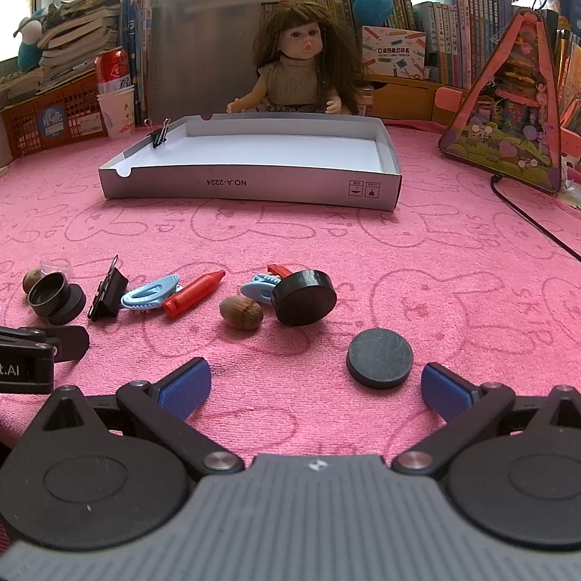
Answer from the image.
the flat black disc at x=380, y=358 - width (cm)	3
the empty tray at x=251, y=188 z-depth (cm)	28
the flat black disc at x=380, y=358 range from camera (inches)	6
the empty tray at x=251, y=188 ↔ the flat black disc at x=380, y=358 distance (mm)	194
